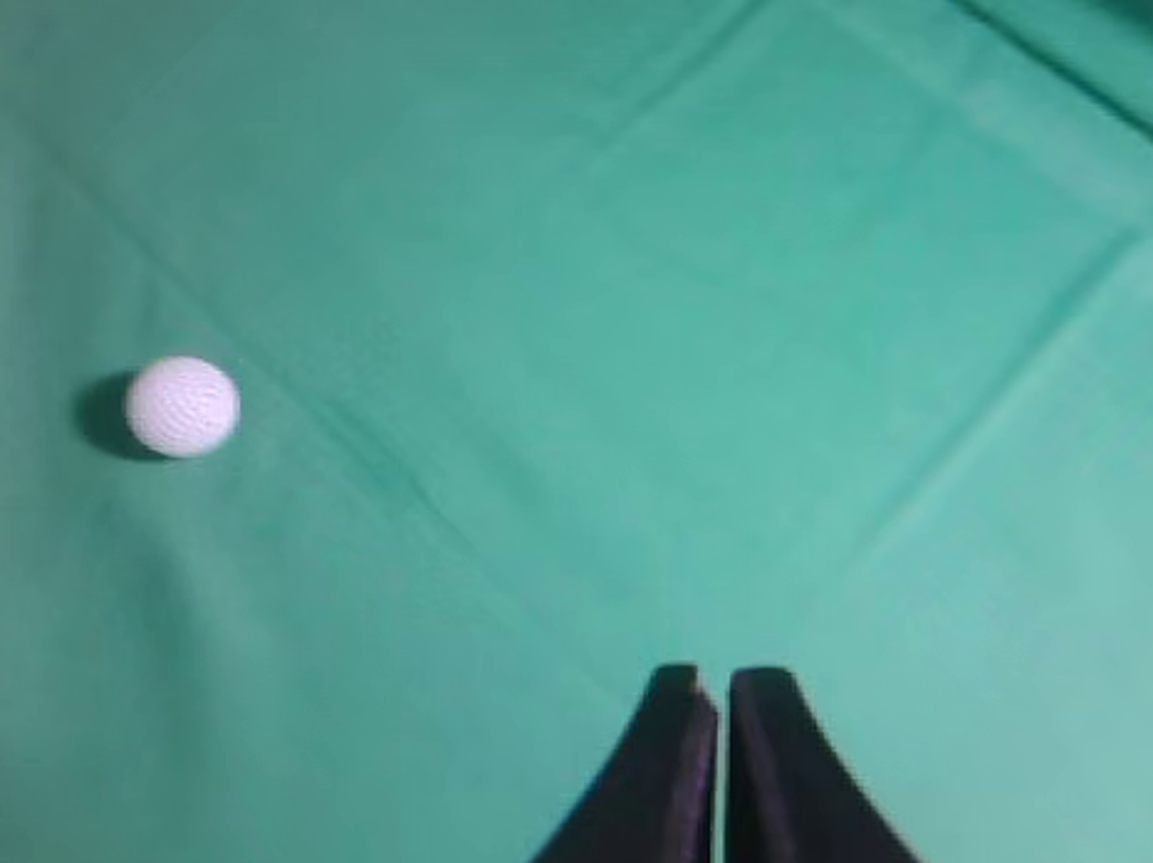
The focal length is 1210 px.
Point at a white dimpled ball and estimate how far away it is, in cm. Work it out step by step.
Pixel: (181, 409)
Endpoints: (183, 357), (183, 456)
Apparent size = 456 - 357 = 99 px
Actual size ≈ 4.0 cm
Depth = focal length × actual size / apparent size = 1210 × 4.0 / 99 = 48.9 cm
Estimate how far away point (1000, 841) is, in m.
0.462
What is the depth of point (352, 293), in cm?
56.0
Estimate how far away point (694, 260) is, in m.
0.572
